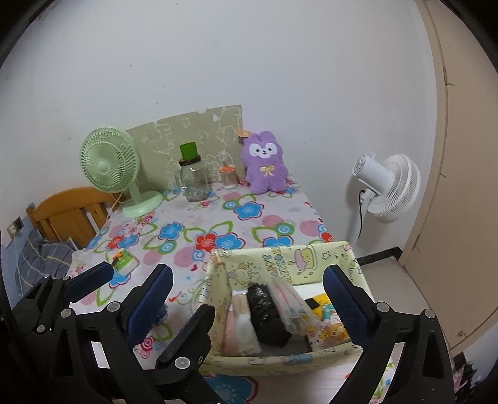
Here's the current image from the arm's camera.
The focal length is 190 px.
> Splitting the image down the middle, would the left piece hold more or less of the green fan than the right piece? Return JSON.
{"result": "more"}
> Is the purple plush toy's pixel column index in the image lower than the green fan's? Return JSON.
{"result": "no"}
